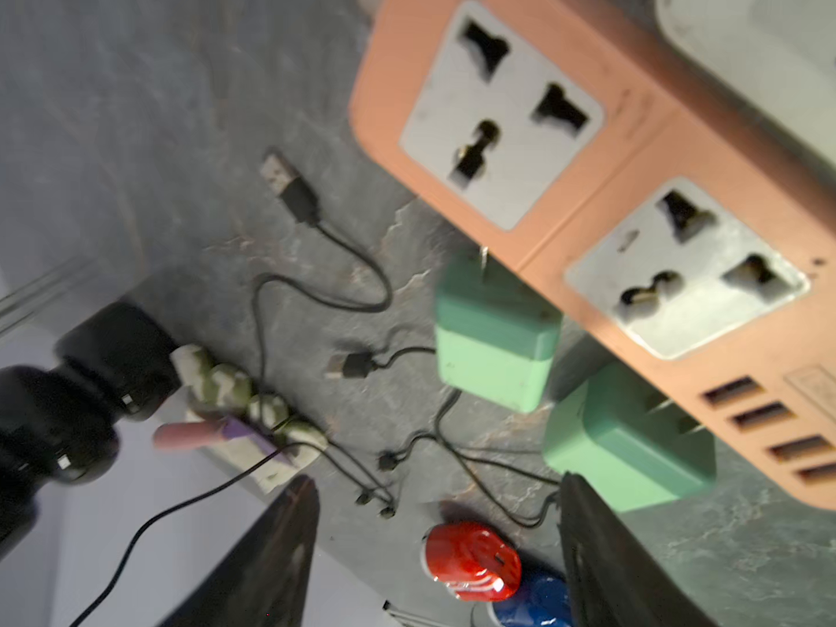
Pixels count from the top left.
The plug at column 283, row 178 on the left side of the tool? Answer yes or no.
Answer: Yes.
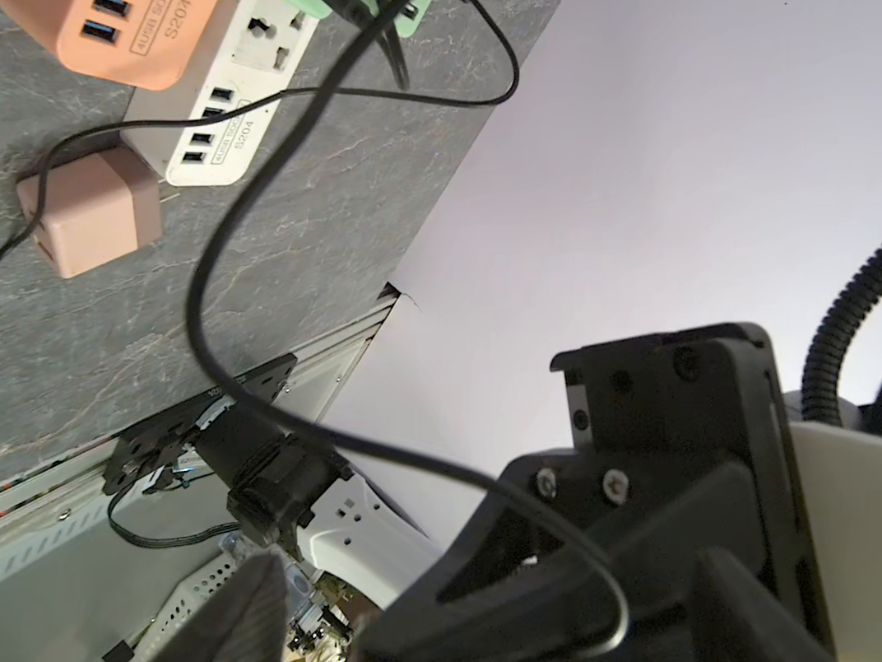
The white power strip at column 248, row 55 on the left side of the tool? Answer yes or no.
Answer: Yes.
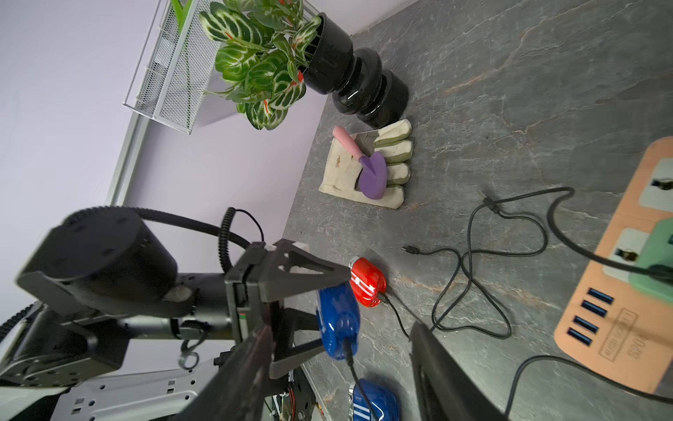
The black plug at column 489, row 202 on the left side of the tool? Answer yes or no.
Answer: No.
